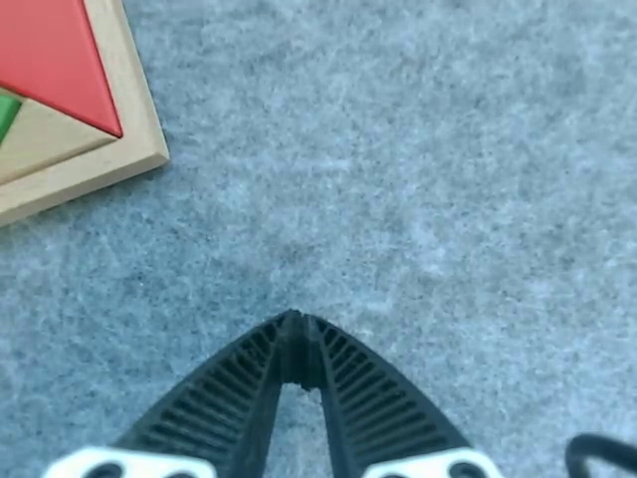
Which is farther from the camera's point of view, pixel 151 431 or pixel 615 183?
pixel 615 183

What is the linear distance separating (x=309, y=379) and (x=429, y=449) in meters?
0.04

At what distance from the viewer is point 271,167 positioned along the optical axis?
146 mm

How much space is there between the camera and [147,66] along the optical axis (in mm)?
155

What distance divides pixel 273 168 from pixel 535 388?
0.340 feet

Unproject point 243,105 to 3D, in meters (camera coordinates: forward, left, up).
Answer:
(0.150, 0.029, 0.045)

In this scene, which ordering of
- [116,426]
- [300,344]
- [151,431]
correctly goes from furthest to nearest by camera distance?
[116,426]
[300,344]
[151,431]

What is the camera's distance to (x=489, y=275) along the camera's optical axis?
0.14m

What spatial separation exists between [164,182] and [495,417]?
4.93 inches

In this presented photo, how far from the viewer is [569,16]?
0.481ft

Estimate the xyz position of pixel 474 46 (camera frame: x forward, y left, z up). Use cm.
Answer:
(14.7, -4.7, 6.3)

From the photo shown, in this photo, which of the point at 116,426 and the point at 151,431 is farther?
the point at 116,426

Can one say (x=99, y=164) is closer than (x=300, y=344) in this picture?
No

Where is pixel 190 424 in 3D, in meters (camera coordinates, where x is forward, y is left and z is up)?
(0.085, 0.027, -0.035)

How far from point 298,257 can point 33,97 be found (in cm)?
10.0

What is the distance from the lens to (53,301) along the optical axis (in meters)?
0.14

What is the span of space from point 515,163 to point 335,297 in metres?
0.07

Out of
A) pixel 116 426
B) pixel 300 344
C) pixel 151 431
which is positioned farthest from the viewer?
pixel 116 426

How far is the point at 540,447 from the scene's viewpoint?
12.8cm

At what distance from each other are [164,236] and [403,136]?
84 millimetres

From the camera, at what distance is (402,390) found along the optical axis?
0.311 feet

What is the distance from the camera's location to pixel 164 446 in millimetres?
80

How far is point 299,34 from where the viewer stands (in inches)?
6.01
